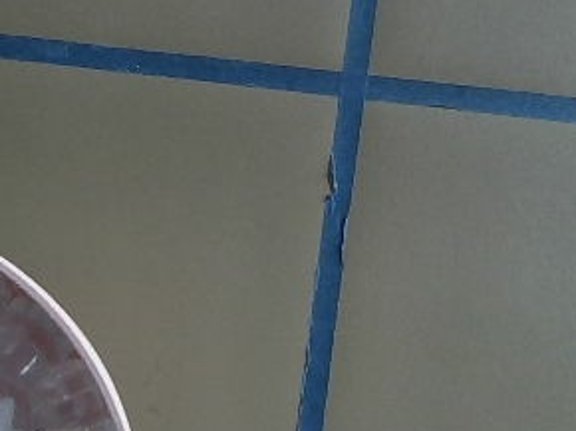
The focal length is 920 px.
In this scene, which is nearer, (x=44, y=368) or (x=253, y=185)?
(x=44, y=368)

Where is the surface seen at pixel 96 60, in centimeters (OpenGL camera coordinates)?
(-7.8, 6.4, -37.2)

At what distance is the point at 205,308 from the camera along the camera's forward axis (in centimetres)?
37.0

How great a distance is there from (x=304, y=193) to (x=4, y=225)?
123mm

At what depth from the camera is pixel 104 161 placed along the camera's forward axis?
0.371m

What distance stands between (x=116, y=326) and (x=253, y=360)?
57 mm

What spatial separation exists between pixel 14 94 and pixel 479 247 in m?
0.198

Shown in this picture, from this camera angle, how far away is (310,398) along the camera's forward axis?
370 mm

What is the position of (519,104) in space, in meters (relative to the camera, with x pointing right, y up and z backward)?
(0.092, 0.044, -0.374)

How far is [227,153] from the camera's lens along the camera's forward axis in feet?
1.219

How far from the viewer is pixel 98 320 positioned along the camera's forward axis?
1.212ft

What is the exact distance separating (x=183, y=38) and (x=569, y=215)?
17.0 cm

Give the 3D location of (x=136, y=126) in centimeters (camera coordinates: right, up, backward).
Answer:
(-6.2, 3.7, -37.1)

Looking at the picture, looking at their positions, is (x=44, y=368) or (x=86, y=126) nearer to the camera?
(x=44, y=368)

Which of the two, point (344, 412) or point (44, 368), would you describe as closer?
point (44, 368)

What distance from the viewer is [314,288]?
1.217 feet

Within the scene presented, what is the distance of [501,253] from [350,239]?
0.197ft

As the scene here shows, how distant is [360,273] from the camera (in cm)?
37.1

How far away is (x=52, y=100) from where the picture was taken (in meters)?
0.371

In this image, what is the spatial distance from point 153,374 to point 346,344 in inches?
3.10

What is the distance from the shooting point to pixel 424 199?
1.222 ft
